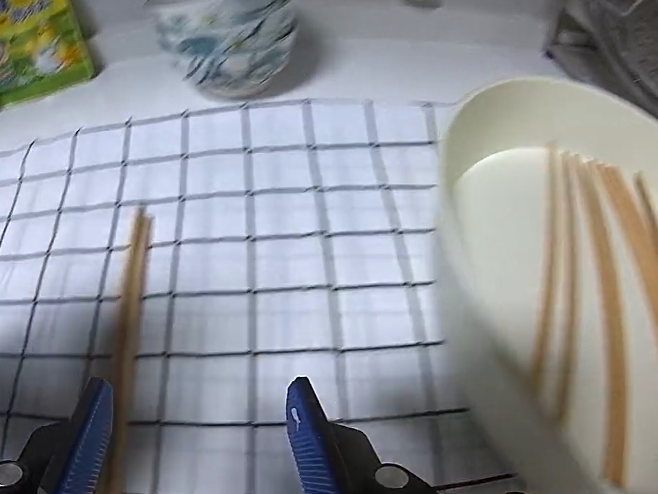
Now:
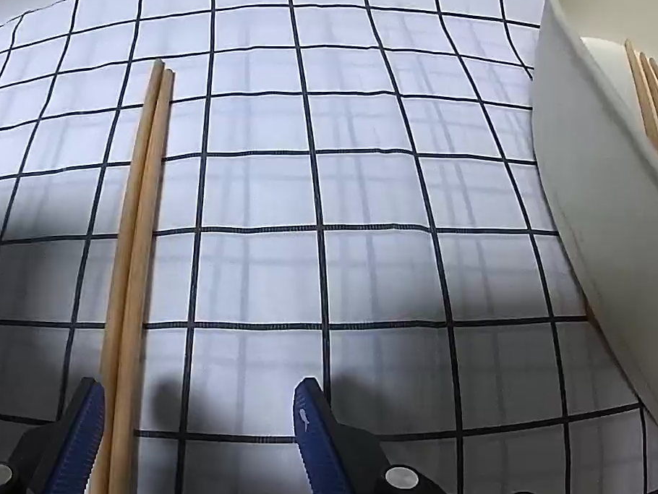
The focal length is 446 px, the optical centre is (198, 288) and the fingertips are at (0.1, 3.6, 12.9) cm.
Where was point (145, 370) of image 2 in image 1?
[127, 452]
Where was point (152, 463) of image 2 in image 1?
out of view
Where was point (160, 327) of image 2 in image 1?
[138, 424]
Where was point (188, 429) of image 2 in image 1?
[158, 491]
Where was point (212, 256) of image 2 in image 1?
[177, 374]
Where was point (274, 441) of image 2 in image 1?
out of view
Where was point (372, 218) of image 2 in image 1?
[294, 344]
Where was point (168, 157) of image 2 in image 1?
[145, 295]
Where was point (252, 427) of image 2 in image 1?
[203, 491]
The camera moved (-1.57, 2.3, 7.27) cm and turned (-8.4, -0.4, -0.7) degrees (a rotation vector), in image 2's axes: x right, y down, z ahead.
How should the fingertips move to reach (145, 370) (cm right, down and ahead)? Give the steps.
Match in image 1: (127, 452)
Lens distortion: too large to triangulate
Depth by eye ≈ 15.2 cm
Right of the camera = (x - centre x) · depth / focal length = (145 - 198) · 15.2 / 446 = -1.8 cm
Down from the camera = (y - centre y) · depth / focal length = (370 - 288) · 15.2 / 446 = 2.8 cm
From the fingertips = (right, down, depth) - fingertips = (-1.8, 2.8, 15.2) - (0.1, 3.6, 12.9) = (-1.9, -0.8, 2.3) cm
Is that point where the fingertips would close? no
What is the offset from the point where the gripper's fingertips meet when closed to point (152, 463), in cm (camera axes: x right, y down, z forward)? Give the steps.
Match in image 1: out of view, so can't triangulate
Depth by eye ≈ 13.9 cm
Right of the camera ≈ -1.5 cm
Down from the camera ≈ 5.8 cm
From the fingertips = (right, down, depth) - fingertips = (-1.5, 5.8, 13.9) - (0.1, 3.6, 12.9) = (-1.6, 2.2, 1.0) cm
Is that point where the fingertips would close? no
